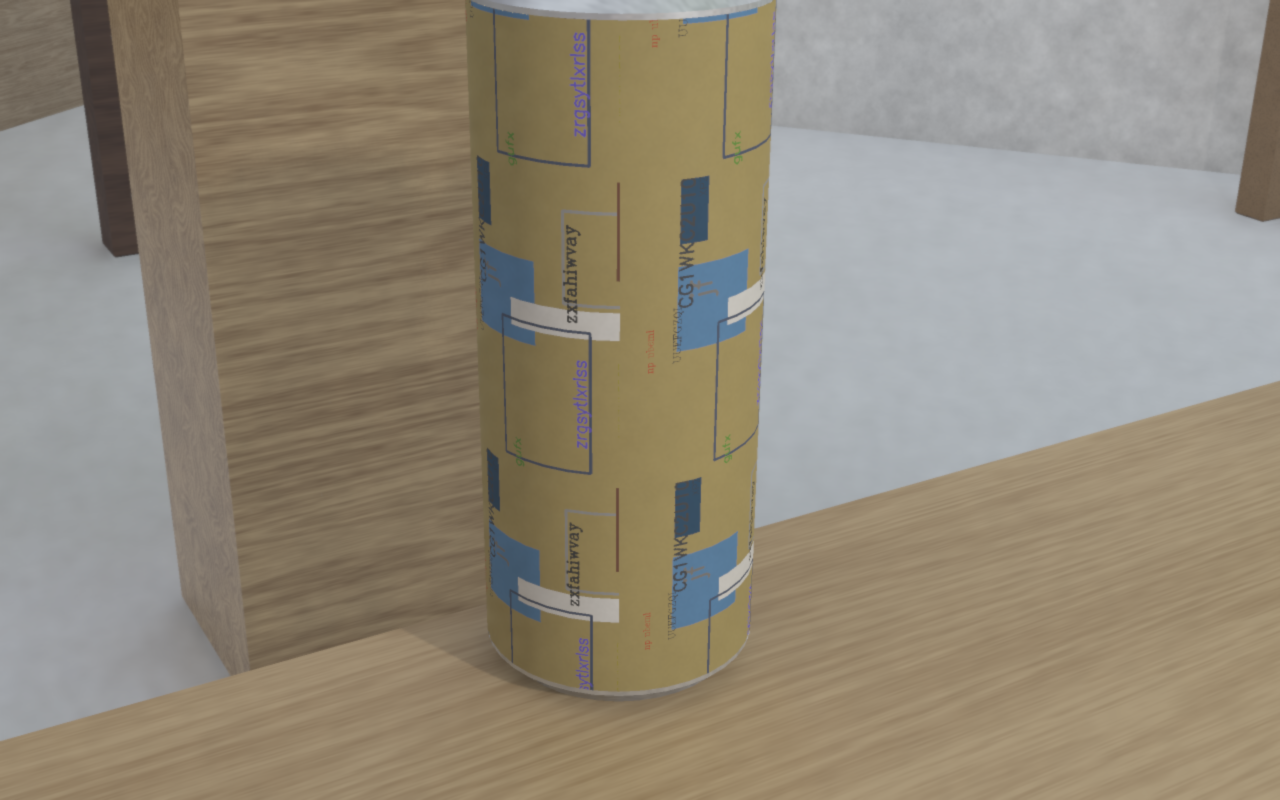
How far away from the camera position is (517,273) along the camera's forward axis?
27.0 centimetres

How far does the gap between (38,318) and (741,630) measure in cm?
239.0

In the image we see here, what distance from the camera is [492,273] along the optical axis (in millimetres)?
275

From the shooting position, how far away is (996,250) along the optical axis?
283.7cm

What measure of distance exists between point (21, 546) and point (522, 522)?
66.41 inches

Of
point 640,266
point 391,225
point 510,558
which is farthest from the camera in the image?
point 391,225

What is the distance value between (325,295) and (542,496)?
1.148 meters

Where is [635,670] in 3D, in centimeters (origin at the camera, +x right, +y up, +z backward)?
(-0.1, -5.0, -29.5)

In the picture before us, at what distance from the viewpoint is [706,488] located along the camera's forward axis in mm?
285

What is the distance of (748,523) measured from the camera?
30.1 cm

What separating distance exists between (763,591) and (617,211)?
11.3 cm

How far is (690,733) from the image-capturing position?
0.961ft

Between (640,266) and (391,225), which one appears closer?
(640,266)

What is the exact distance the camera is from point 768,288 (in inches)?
104.07

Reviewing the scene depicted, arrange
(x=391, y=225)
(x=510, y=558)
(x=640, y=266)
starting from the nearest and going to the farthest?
(x=640, y=266) → (x=510, y=558) → (x=391, y=225)

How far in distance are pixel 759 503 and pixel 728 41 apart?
1.696 metres

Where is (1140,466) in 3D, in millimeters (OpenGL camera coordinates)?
(125, -17, -397)

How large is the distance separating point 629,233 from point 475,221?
0.033 meters

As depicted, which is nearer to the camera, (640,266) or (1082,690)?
(640,266)

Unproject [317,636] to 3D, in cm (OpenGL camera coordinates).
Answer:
(-30.9, -22.7, -151.9)

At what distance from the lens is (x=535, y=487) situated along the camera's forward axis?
284mm

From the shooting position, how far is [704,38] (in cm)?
25.1
